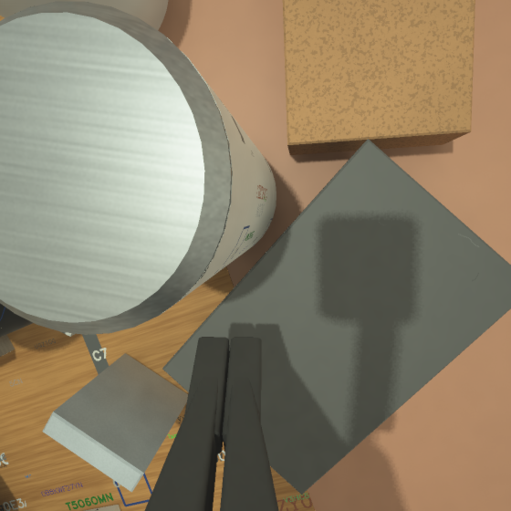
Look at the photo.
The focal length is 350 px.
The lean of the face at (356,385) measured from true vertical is 90°.
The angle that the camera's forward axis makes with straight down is 11°.
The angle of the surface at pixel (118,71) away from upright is 90°.
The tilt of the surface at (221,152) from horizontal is 45°.
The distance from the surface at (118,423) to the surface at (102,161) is 0.14 m.
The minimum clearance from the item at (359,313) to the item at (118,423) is 0.03 m.
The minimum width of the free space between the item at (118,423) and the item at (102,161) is 0.07 m.
